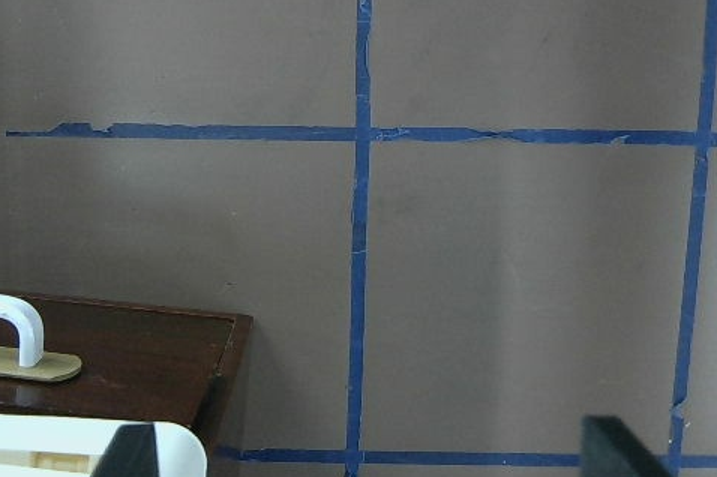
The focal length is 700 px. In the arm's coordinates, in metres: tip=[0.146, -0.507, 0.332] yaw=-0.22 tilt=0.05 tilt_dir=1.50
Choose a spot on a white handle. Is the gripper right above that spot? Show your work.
White handle: at (6, 308)
Going straight down, the gripper lands at: (334, 237)
Error right in the picture: about -0.160 m
Error up in the picture: about -0.008 m
Picture right, in the arm's axes = (cos(yaw), sin(yaw)) = (cos(-0.22), sin(-0.22)) = (0.976, -0.218)
Picture up, in the arm's axes = (-sin(yaw), cos(yaw)) = (0.218, 0.976)
Move = error right * picture right + error up * picture up = -0.160 * (0.976, -0.218) + (-0.008) * (0.218, 0.976) = (-0.158, 0.027) m
New position = tip + move = (0.146, -0.507) + (-0.158, 0.027) = (-0.012, -0.480) m
Length of the move = sqrt((-0.158)^2 + 0.027^2) = 0.160 m
Lined up (within 0.02 m)? 0.160 >= 0.02, so no
